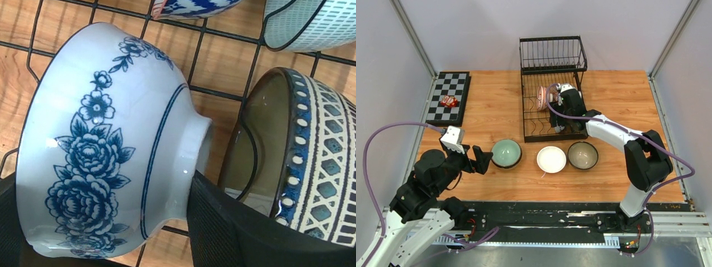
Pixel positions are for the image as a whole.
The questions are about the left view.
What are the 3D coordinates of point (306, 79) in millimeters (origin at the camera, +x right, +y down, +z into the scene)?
(53, -22, 147)

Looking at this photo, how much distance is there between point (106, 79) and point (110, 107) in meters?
0.011

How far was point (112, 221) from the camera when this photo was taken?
116mm

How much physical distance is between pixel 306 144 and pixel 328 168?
0.011m

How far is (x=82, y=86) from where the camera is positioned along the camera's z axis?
0.356 feet

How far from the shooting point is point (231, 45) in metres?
0.234

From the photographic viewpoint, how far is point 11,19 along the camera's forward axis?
0.222 metres

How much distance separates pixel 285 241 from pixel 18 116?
20.7 centimetres

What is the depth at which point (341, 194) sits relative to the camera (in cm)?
12.3

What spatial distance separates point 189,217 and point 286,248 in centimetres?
6.9

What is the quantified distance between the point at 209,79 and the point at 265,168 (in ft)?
0.374

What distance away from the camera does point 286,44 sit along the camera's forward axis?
0.171m

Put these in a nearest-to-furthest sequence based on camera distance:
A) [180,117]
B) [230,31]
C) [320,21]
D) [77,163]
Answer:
[77,163] < [180,117] < [320,21] < [230,31]

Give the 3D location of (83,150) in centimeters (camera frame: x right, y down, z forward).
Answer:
(-3.2, 0.6, 10.6)

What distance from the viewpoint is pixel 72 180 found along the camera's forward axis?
10.8cm

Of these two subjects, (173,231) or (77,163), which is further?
(173,231)

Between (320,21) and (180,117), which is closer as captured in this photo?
(180,117)

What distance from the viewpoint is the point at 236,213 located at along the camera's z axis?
96 mm

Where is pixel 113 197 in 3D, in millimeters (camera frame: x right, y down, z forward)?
(-23, 23, 113)

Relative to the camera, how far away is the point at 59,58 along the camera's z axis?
0.114 meters

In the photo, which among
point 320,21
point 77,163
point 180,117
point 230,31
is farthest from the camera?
point 230,31

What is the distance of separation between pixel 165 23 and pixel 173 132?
0.430ft

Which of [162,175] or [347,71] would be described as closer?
[162,175]
